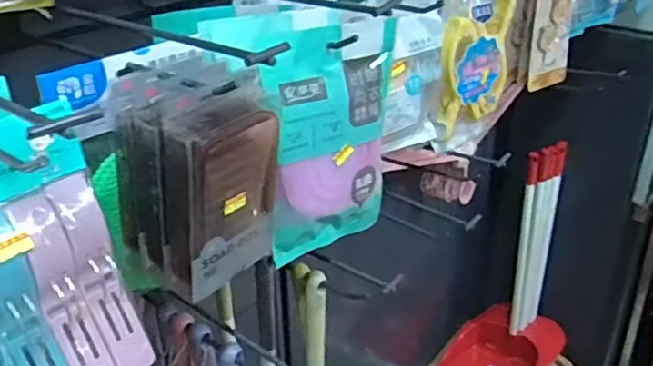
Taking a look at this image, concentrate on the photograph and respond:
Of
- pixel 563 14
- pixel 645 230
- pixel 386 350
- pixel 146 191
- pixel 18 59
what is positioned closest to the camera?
pixel 146 191

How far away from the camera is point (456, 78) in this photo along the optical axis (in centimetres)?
78.6

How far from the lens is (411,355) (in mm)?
2157

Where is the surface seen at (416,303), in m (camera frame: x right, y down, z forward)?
(0.302, 0.403, 2.110)

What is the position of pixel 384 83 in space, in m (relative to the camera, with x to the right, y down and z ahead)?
(0.054, -0.094, 0.592)

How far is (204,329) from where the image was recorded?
0.674 metres

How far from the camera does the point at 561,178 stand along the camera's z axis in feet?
5.650

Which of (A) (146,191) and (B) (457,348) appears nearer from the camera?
(A) (146,191)

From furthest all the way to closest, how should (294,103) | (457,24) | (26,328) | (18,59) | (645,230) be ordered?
(645,230)
(457,24)
(18,59)
(294,103)
(26,328)

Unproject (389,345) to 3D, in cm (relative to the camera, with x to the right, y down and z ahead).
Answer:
(21.2, 54.5, 212.5)

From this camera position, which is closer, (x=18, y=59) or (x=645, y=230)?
(x=18, y=59)

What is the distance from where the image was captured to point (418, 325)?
83.87 inches

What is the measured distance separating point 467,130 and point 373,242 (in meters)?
1.122

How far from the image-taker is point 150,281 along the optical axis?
0.529 m

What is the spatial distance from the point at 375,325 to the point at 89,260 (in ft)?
5.738

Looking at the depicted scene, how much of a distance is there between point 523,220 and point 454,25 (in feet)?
3.750

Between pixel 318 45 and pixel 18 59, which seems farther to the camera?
pixel 18 59

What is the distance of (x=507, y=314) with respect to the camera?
2.004 metres

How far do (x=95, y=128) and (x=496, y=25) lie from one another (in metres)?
0.532

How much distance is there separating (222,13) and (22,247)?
0.328 m

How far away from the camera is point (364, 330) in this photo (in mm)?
2090

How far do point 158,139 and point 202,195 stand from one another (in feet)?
0.162

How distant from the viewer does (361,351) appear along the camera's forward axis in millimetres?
1960
